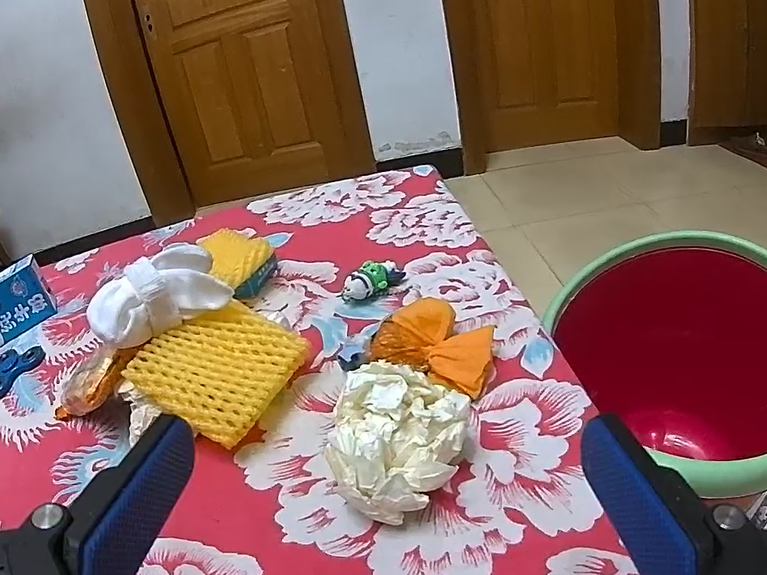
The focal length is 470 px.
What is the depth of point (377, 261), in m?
0.384
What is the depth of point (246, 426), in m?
0.234
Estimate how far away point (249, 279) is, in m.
0.361
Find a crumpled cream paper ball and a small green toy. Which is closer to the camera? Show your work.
Crumpled cream paper ball: pixel (399, 445), depth ≈ 19.1 cm
Small green toy: pixel (372, 279), depth ≈ 33.3 cm
Compare the depths: 19.1 < 33.3
Closer to the camera: crumpled cream paper ball
